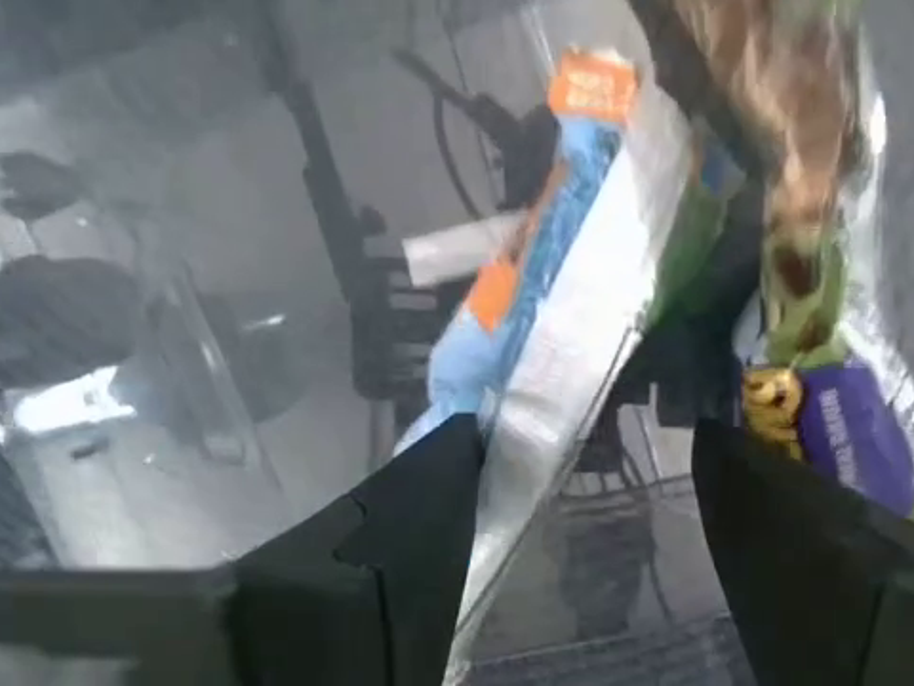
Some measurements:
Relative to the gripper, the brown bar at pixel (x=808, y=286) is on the right.
